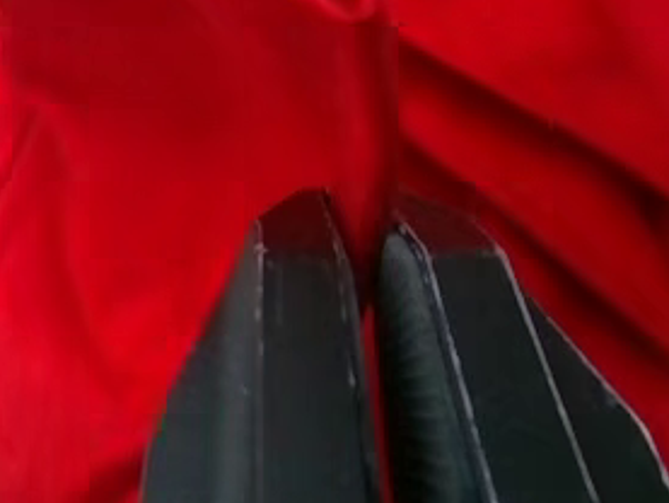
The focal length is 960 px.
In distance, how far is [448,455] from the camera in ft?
0.216

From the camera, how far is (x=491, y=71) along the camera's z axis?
15.8 centimetres

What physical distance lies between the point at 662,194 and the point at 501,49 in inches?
1.40

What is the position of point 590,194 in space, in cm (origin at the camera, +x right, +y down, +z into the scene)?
(3.9, -0.9, 15.1)

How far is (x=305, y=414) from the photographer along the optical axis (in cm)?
6.4

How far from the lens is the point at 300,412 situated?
0.212 feet

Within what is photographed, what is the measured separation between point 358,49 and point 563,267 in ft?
0.239

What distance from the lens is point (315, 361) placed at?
6.8 cm

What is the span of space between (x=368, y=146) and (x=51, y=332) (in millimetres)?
88

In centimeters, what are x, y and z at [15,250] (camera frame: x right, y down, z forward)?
(-5.7, 0.0, 16.5)

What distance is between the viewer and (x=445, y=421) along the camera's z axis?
6.7 centimetres

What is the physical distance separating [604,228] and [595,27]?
34mm

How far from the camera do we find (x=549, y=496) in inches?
2.45

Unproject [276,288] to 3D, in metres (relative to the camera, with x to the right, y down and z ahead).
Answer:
(-0.005, 0.003, 0.074)

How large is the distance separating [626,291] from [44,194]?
0.323 feet

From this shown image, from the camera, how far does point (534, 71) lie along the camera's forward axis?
0.157 m

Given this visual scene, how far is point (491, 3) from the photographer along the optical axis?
165 millimetres

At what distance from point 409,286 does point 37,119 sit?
0.119 m
